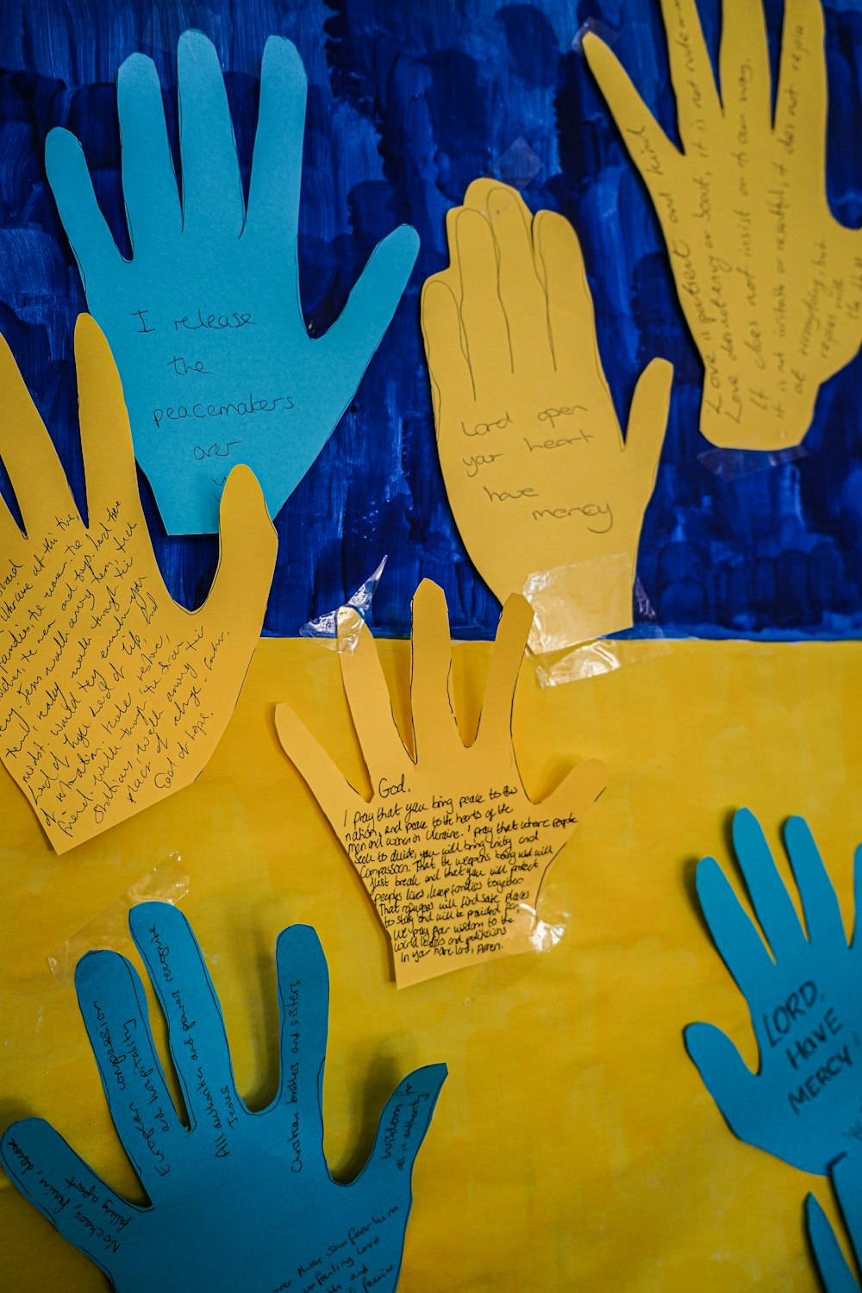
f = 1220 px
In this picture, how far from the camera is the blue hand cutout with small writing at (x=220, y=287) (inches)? 18.9
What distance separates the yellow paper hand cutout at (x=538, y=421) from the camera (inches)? 20.0
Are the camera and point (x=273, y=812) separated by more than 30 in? No.
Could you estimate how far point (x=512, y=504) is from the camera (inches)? 19.8
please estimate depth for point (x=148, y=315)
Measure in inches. 18.6
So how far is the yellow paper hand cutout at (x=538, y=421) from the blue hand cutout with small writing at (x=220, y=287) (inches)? 5.4
